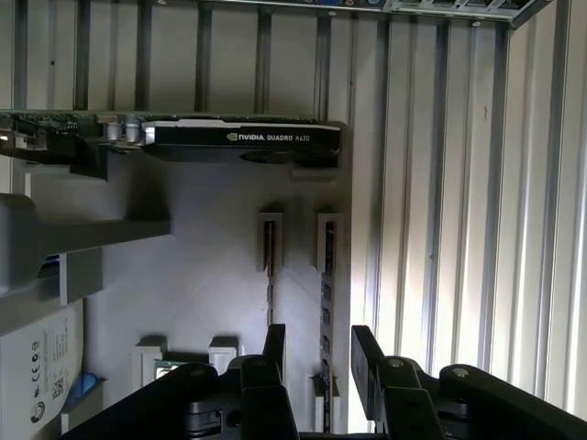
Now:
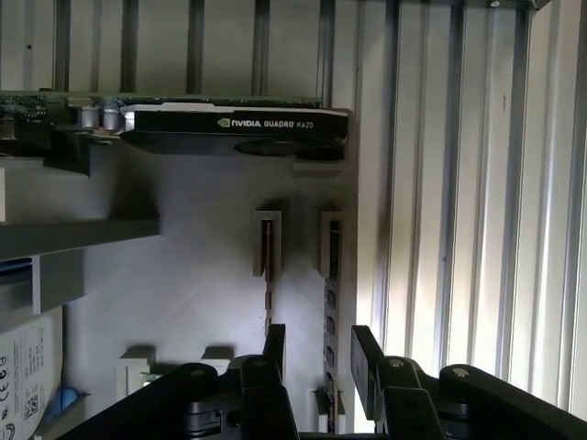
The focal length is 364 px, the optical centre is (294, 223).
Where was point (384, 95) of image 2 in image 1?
[376, 106]
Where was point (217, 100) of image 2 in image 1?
[227, 117]
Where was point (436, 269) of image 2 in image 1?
[423, 265]
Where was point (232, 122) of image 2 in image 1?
[239, 136]
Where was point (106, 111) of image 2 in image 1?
[128, 125]
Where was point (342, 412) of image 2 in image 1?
[337, 394]
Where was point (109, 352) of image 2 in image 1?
[126, 340]
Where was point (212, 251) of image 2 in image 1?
[219, 249]
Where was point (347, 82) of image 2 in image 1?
[341, 94]
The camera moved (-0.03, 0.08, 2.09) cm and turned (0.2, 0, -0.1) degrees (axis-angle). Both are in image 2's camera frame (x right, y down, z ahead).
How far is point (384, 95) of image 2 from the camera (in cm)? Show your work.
In image 1: (376, 106)
Lens distortion: small
With the camera's turn undone = (376, 106) rotated by (-0.2, 0, 0.1) degrees = (376, 108)
Parallax in y = 108 − 95 = 13 px
Pixels from centre = 108 − 223 = -115 px
Depth = (focal length × move down − pixels from centre × move ahead) / parallax = (364 × 0.08 − (-115) × 2.09) / 13 = (29.12 − (-240.35)) / 13 = 269.47 / 13 = 20.7 cm
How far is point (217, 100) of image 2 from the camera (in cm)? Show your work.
In image 1: (227, 117)
Lens distortion: small
With the camera's turn undone = (227, 117) rotated by (-0.2, 0, 0.1) degrees = (227, 118)
Parallax in y = 118 − 100 = 18 px
Pixels from centre = 118 − 223 = -105 px
Depth = (focal length × move down − pixels from centre × move ahead) / parallax = (364 × 0.08 − (-105) × 2.09) / 18 = (29.12 − (-219.45)) / 18 = 248.57 / 18 = 13.8 cm
